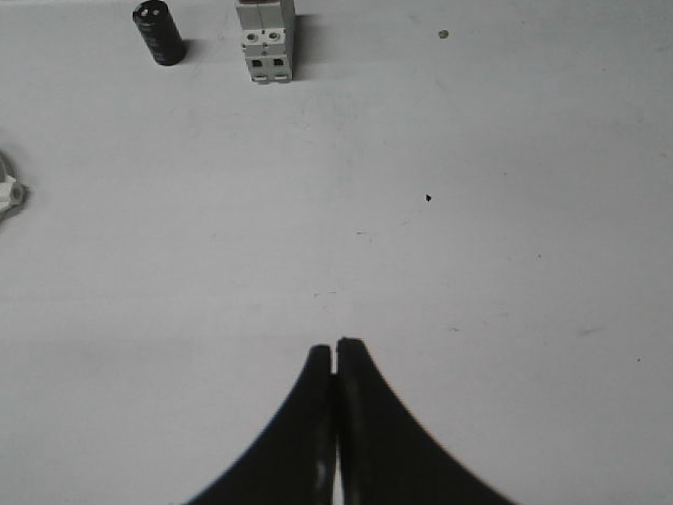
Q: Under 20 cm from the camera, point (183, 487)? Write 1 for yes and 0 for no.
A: 0
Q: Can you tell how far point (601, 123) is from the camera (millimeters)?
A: 411 mm
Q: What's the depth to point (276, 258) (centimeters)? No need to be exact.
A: 38 cm
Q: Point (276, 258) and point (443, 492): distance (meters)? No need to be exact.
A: 0.32 m
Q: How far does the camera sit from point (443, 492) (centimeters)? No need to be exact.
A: 6 cm
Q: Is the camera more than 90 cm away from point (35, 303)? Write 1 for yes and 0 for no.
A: 0
